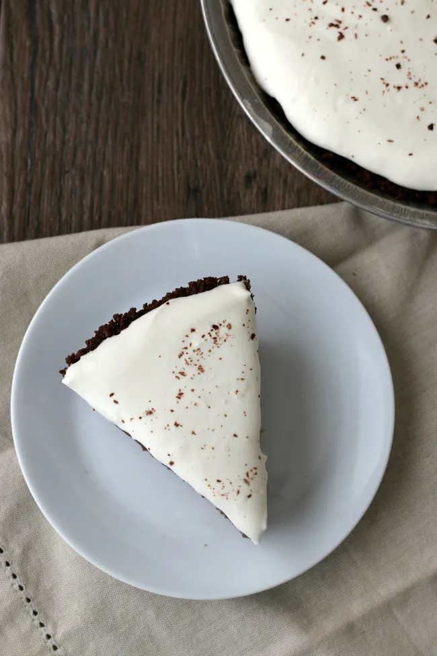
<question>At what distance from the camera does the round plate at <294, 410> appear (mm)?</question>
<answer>467 millimetres</answer>
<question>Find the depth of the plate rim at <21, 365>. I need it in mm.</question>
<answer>457 millimetres</answer>
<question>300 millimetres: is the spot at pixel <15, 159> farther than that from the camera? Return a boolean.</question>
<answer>true</answer>
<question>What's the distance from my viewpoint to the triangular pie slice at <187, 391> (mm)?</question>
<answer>431 millimetres</answer>
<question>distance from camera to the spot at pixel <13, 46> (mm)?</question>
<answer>486 millimetres</answer>
